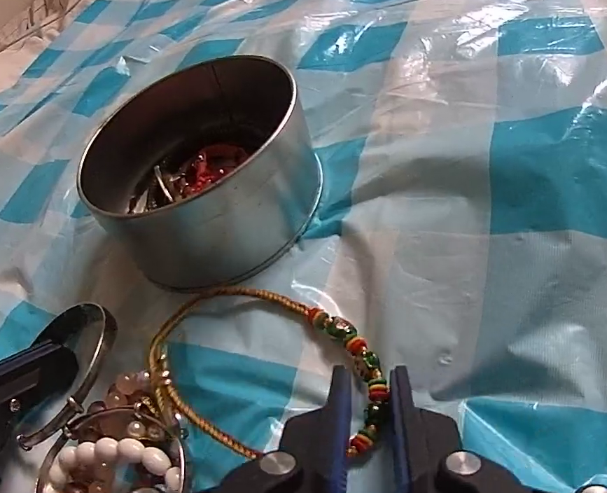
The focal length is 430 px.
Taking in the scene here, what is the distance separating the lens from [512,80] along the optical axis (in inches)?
6.59

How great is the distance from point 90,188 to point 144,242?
42 millimetres

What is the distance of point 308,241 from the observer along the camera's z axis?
168 mm

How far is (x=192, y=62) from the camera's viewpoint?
0.943 feet

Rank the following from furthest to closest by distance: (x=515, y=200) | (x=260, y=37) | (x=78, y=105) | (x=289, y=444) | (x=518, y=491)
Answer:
(x=78, y=105) > (x=260, y=37) > (x=515, y=200) > (x=289, y=444) > (x=518, y=491)

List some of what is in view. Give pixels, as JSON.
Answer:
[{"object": "gold cord bracelet", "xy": [243, 297]}]

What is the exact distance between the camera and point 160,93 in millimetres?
195

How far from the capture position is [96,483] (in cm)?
11.8

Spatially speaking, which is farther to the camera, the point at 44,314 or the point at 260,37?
the point at 260,37

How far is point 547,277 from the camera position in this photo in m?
0.12

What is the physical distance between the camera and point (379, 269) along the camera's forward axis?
14.4 cm

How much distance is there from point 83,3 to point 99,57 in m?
0.23

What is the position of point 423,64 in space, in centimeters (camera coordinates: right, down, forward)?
(5.8, -9.5, 20.2)

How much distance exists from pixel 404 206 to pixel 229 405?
0.302 feet

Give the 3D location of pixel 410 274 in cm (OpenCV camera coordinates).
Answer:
(3.5, 0.9, 13.6)

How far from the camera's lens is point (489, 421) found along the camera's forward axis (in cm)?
10.2

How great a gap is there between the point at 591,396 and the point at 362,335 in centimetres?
7.2

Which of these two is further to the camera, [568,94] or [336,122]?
[336,122]
